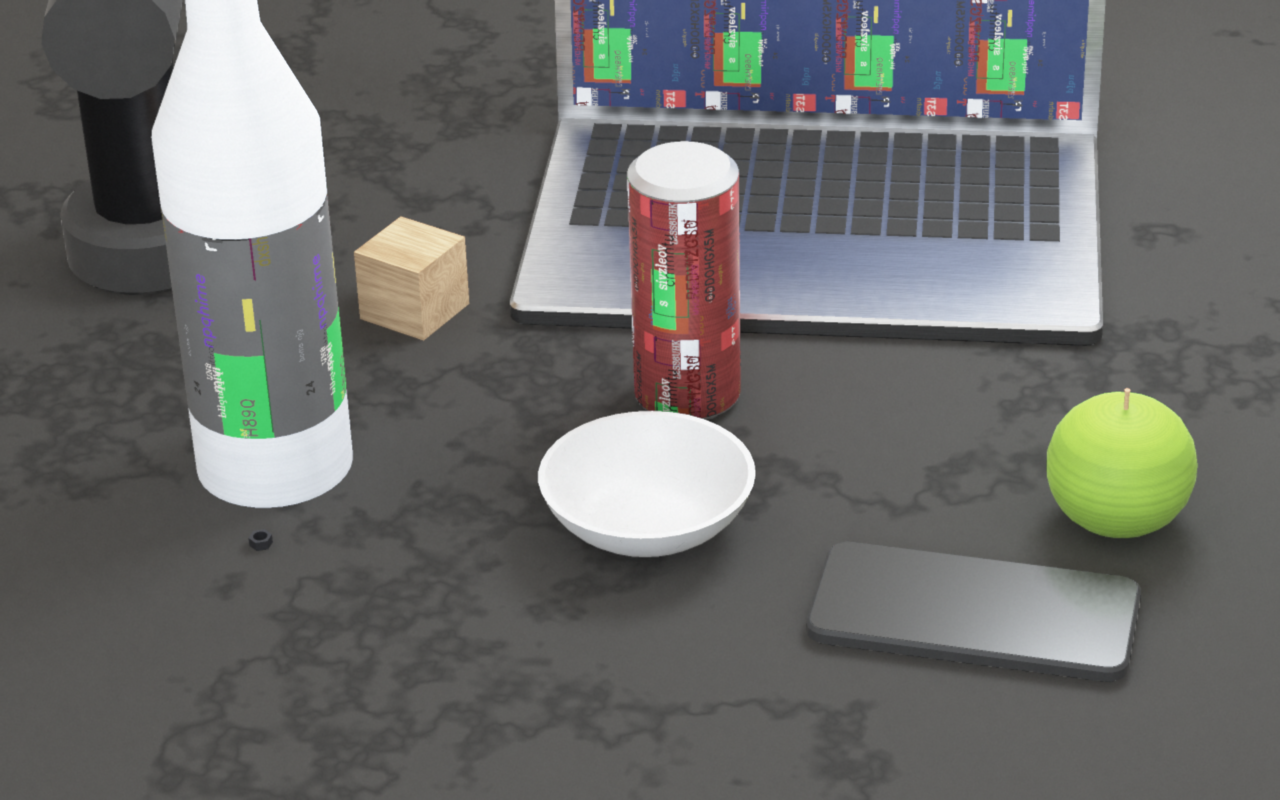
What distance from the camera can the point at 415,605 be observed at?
1357 mm

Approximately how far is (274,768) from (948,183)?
56.2 cm

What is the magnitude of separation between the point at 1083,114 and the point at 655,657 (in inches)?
19.89

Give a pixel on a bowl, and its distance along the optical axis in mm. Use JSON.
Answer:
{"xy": [646, 482], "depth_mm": 1424}

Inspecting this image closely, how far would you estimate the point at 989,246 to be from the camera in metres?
1.579

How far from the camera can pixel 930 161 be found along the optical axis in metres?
1.653

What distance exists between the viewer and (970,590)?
134.2cm

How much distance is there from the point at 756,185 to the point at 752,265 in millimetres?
82

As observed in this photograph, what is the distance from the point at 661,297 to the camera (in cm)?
142.8

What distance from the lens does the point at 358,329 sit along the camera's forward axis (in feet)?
5.085

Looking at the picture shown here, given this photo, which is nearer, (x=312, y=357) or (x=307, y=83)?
(x=312, y=357)

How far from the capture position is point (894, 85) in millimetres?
1674

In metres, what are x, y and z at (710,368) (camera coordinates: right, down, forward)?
(0.034, -0.015, 1.451)

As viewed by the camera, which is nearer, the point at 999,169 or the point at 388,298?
the point at 388,298

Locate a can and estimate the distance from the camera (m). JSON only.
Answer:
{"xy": [685, 279], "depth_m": 1.419}

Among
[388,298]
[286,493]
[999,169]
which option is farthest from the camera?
[999,169]

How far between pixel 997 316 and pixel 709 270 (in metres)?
0.182

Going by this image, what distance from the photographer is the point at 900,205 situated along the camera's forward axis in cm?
161.4

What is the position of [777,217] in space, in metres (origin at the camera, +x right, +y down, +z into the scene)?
(0.074, -0.099, 1.609)
